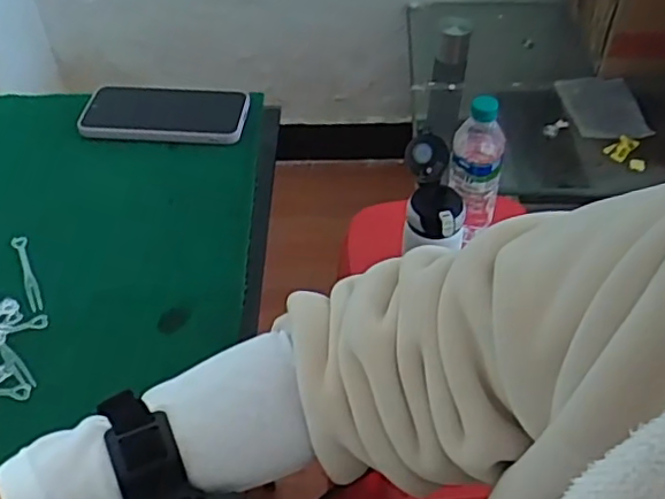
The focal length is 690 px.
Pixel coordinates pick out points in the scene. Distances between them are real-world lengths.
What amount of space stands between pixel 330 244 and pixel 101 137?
0.922 m

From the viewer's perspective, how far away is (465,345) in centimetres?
34.1

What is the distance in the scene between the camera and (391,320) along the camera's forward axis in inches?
14.80

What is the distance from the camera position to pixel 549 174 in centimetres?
111.0

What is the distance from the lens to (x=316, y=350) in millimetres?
432

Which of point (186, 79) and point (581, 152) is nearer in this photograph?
point (581, 152)

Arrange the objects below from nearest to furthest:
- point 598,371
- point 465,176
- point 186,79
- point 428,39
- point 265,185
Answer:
point 598,371
point 265,185
point 465,176
point 428,39
point 186,79

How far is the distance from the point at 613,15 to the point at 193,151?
874 mm

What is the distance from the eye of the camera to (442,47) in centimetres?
140.9

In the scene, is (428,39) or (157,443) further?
(428,39)

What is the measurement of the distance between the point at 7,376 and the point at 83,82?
4.227 feet

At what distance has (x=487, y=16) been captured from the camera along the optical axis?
1430 mm

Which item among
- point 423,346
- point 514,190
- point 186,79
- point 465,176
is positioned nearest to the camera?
point 423,346

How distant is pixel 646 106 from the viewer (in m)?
1.235

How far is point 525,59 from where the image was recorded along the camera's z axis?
4.349 ft

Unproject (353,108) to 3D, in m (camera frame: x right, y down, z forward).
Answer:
(0.052, -0.343, 1.675)

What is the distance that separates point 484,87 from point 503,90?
0.037m

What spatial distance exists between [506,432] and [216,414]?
16.5 centimetres

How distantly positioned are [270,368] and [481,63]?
105.2cm

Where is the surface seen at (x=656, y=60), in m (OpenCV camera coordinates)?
(0.579, -0.338, 1.230)

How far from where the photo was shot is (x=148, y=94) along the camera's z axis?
26.61 inches

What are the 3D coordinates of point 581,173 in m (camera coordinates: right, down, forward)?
(0.396, -0.121, 1.093)
